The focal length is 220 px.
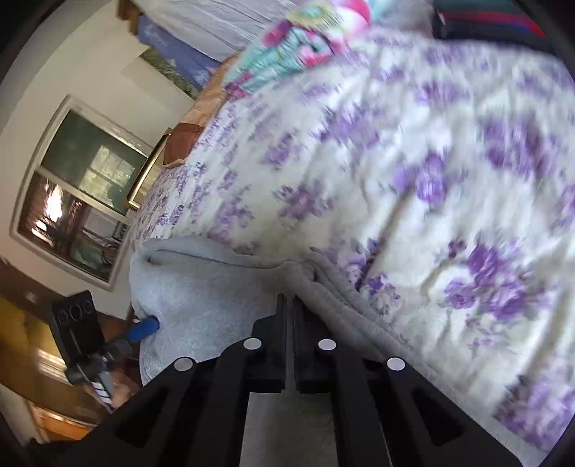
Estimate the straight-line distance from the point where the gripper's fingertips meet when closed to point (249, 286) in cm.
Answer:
3.4

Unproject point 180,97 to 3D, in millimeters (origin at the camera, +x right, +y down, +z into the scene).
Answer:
(-827, -1129, 1261)

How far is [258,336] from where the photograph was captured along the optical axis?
0.09 metres

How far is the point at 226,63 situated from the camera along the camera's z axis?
632 millimetres

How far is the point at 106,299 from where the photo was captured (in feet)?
4.83

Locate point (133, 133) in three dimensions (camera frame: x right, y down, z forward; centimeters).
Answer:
(-114.5, -82.2, 117.0)

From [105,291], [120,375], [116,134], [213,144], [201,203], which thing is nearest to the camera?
[120,375]

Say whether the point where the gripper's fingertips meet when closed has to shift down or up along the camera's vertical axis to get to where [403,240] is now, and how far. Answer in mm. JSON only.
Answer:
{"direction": "up", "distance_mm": 39}

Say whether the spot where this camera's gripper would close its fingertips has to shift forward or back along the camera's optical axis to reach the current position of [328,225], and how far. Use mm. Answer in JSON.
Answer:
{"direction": "forward", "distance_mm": 30}

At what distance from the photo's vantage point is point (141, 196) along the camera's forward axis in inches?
51.35

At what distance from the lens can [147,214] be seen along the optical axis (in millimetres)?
647

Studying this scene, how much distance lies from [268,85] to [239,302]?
466 millimetres

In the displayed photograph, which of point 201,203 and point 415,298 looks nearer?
point 415,298

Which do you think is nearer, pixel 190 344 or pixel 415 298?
pixel 415 298

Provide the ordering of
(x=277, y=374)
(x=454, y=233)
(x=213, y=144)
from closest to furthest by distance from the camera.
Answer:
(x=277, y=374) → (x=454, y=233) → (x=213, y=144)

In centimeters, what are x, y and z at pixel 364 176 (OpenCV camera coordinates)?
(5.7, -5.2, 15.5)

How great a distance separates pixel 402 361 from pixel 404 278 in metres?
0.06

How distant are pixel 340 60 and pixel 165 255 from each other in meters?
0.35

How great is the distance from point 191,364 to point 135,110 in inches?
71.47

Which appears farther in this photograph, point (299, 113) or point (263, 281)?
point (299, 113)

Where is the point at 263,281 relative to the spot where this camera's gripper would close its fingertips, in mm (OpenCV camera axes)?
(-17, -12, 15)

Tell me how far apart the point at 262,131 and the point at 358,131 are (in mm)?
162

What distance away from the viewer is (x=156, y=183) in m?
0.81

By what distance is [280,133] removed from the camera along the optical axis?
9.41 inches

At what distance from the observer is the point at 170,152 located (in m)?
0.70

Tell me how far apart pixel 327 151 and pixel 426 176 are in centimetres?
9.9

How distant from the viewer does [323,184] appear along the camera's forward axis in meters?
0.18
